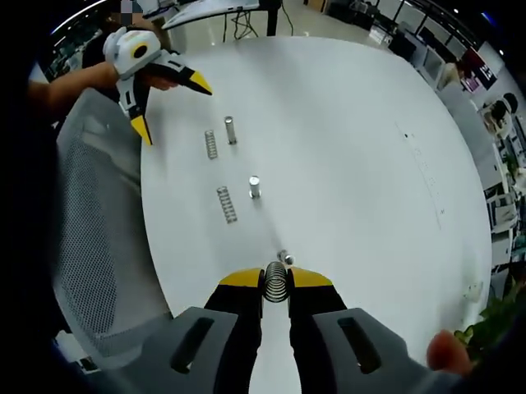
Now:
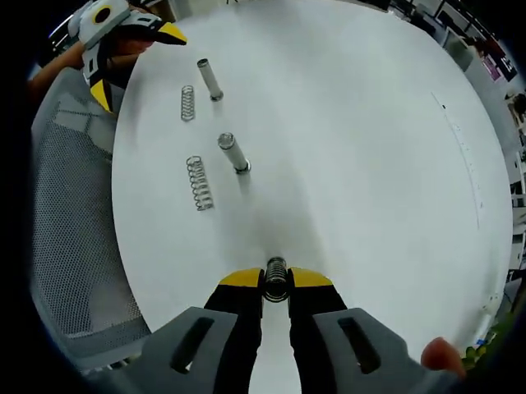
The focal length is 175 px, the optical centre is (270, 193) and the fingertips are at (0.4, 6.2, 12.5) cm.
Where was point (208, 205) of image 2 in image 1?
[234, 219]
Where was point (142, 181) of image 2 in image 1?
[177, 202]
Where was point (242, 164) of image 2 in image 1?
[257, 192]
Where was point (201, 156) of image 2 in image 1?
[227, 186]
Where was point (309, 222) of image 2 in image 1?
[305, 236]
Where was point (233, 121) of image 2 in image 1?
[247, 161]
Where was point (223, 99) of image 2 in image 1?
[238, 144]
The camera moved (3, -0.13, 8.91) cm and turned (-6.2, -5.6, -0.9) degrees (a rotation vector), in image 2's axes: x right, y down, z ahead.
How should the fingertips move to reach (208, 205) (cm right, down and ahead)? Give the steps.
Match in image 1: (234, 219)
Lens distortion: small
With the camera's turn undone = (234, 219) rotated by (6.2, 5.6, 0.9) degrees = (252, 199)
Disparity in x = 252 − 208 = 44 px
Pixels from centre = 252 − 270 = -18 px
Depth = (focal length × move right − pixels from centre × move ahead) / disparity = (175 × 3 − (-18) × 8.91) / 44 = (525 − (-160.38)) / 44 = 685.38 / 44 = 15.6 cm
Right of the camera ≈ -5.8 cm
Down from the camera ≈ 1.1 cm
Offset = (right, down, depth) − fingertips = (-5.8, 1.1, 15.6) − (0.4, 6.2, 12.5) = (-6.2, -5.1, 3.1) cm
Would closing now pinch that exact spot? no
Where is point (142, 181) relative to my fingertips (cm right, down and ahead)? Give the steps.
Match in image 1: (177, 202)
Lens distortion: too large to triangulate
Depth ≈ 16.3 cm
Right of the camera ≈ -14.9 cm
Down from the camera ≈ -1.4 cm
Offset = (right, down, depth) − fingertips = (-14.9, -1.4, 16.3) − (0.4, 6.2, 12.5) = (-15.3, -7.6, 3.8) cm
Would closing now pinch that exact spot? no
